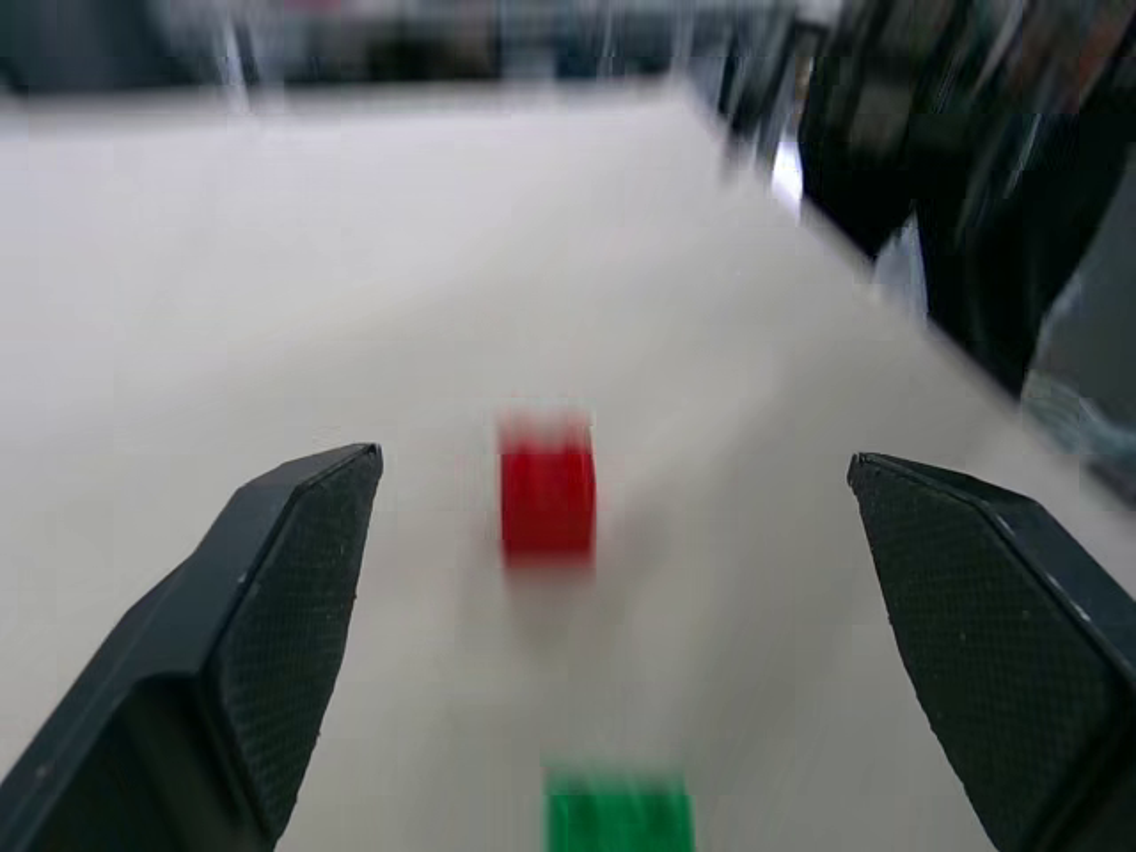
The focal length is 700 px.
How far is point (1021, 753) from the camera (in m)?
0.066
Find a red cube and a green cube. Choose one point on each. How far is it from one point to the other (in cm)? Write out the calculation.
Red cube: pixel (547, 494), depth: about 22.1 cm
Green cube: pixel (616, 817), depth: about 14.3 cm
Gap across the image: about 6.2 cm
Depth gap = 22.1 - 14.3 = 7.8 cm
Total distance = sqrt(gap across the image^2 + depth gap^2) = sqrt(6.2^2 + 7.8^2) = 10.0 cm
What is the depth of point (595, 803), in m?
0.145
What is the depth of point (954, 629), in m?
0.077
